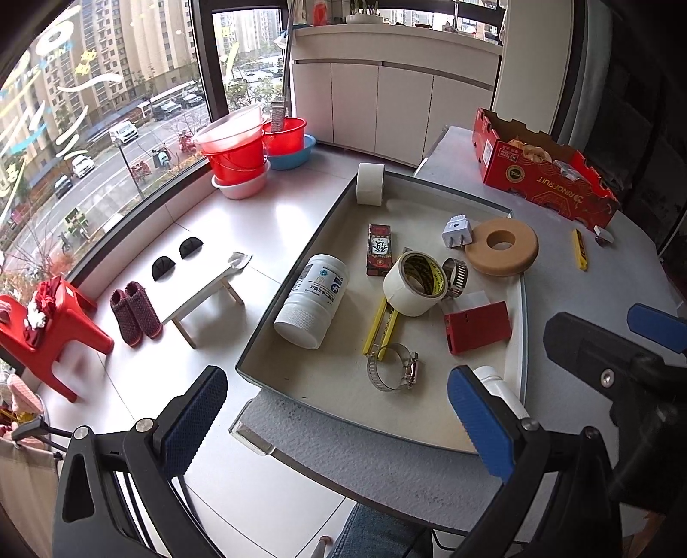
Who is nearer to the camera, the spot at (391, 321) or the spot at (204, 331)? The spot at (391, 321).
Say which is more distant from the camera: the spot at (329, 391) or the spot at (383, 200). The spot at (383, 200).
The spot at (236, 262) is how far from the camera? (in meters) 0.984 m.
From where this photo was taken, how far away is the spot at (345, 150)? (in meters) 1.517 m.
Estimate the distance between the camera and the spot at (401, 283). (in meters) 0.196 m.
